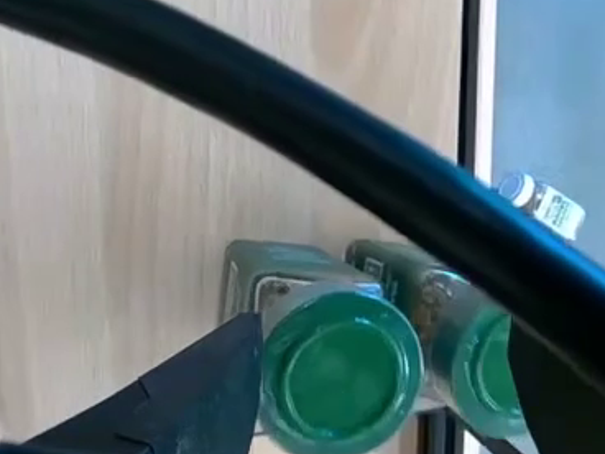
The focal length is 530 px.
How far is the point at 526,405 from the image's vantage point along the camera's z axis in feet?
0.306

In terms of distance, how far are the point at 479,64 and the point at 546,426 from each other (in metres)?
0.235

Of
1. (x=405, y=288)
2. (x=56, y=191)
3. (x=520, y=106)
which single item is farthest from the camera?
(x=520, y=106)

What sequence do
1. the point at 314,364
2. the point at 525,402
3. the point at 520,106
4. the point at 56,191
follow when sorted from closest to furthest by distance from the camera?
the point at 525,402
the point at 314,364
the point at 56,191
the point at 520,106

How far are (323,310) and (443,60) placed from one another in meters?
0.166

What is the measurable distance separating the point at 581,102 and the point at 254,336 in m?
1.359

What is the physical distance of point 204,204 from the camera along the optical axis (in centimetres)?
22.4

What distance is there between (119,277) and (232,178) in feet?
0.199

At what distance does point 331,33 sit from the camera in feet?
0.757

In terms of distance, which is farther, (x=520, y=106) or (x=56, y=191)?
(x=520, y=106)

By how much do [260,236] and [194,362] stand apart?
0.151 meters

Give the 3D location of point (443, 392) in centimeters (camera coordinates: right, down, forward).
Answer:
(3.8, 4.5, 14.1)

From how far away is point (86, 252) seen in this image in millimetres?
215

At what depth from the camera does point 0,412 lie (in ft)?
0.836

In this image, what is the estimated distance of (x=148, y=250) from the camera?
22.1 centimetres

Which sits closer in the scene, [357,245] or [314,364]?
[314,364]

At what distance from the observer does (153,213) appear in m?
0.220

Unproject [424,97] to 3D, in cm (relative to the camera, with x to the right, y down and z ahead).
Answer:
(5.7, -5.9, 24.4)

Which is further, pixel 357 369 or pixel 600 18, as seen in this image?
pixel 600 18

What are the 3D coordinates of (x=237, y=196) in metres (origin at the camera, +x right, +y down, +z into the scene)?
(-0.027, -0.013, 0.227)

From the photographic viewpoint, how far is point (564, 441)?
0.265ft

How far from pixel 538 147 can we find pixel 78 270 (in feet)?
3.976

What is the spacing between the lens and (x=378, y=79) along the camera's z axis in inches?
9.36
